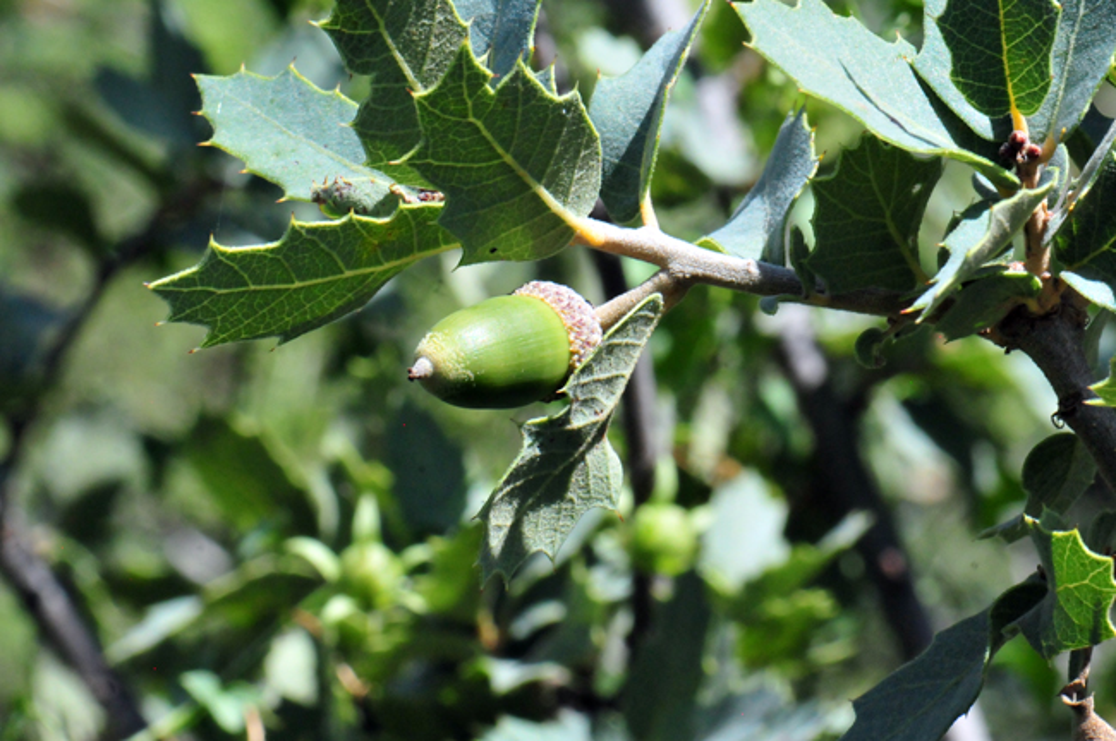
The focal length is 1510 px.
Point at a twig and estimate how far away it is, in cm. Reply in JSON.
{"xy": [723, 270], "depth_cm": 16.0}
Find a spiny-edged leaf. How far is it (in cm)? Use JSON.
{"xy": [299, 273], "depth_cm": 15.5}
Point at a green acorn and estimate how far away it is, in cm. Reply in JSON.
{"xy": [507, 349], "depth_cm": 15.3}
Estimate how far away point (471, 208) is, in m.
0.151
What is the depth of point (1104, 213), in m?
0.155
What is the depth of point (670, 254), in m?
0.160
